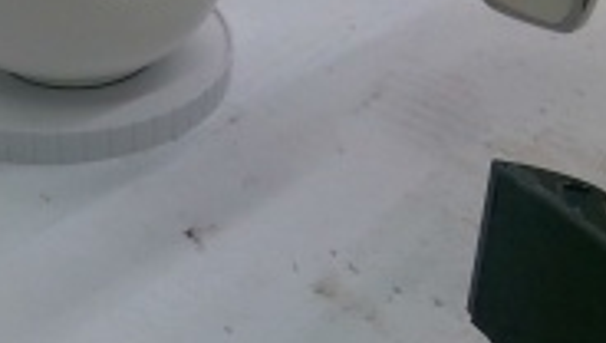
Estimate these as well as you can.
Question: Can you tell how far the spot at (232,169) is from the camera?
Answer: About 29.3 cm

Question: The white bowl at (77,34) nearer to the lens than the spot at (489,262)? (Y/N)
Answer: N

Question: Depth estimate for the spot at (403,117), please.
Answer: About 34.7 cm

